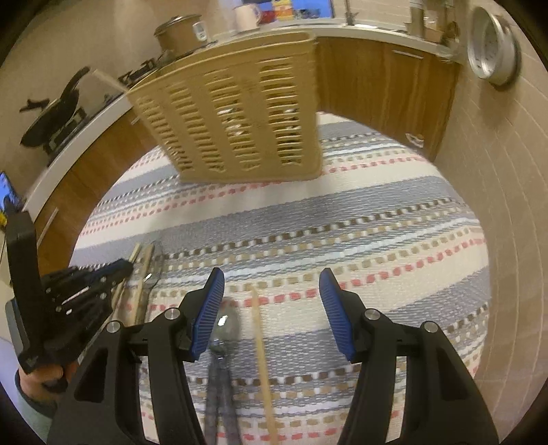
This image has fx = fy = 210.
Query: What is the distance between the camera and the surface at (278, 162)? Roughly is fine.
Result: about 21 centimetres
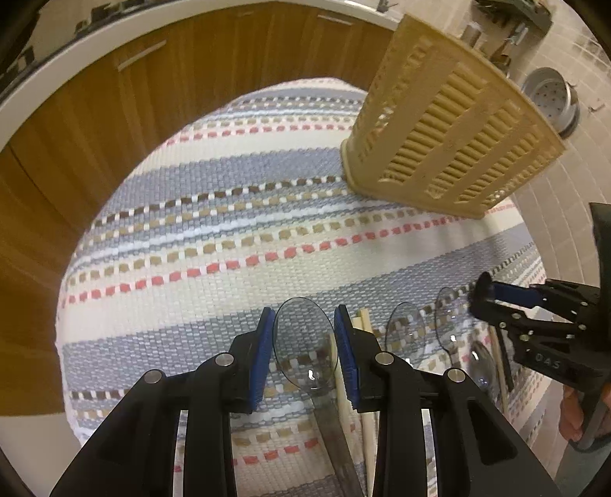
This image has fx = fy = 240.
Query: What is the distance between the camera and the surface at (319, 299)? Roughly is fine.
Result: about 15 centimetres
